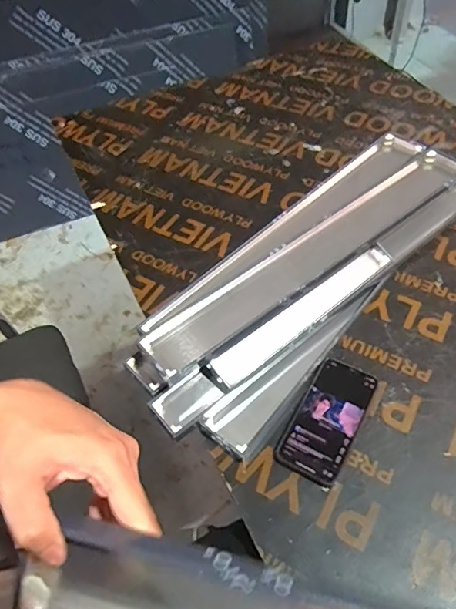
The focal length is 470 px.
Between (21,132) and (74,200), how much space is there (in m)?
0.297

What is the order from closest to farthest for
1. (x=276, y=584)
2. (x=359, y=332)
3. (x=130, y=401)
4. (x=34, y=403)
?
1. (x=276, y=584)
2. (x=34, y=403)
3. (x=359, y=332)
4. (x=130, y=401)

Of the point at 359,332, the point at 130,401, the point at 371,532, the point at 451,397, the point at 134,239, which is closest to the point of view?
the point at 371,532

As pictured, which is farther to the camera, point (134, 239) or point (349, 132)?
point (349, 132)

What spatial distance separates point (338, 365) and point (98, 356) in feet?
3.331

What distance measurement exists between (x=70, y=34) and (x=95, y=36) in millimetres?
88

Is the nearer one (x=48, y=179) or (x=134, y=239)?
(x=134, y=239)

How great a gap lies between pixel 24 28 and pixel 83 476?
1758 mm

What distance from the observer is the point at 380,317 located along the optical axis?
679 mm

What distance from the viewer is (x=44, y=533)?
0.265 meters

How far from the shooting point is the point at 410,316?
2.220 feet

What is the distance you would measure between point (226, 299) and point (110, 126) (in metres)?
0.581

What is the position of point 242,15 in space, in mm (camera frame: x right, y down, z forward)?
(54, -1096, 1786)

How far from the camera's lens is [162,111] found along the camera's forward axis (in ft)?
3.509

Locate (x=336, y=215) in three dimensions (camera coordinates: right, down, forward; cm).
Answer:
(16.8, -13.8, 72.8)

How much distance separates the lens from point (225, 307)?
65.5cm

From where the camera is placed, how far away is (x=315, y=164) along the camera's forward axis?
0.906 m

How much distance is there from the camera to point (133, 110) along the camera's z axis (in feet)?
3.452

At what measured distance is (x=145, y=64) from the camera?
169.8 centimetres

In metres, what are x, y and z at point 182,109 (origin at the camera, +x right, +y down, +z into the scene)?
(-0.106, -0.451, 1.092)

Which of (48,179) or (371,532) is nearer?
(371,532)

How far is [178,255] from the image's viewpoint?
0.786 metres

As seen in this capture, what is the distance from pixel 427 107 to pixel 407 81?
4.46 inches
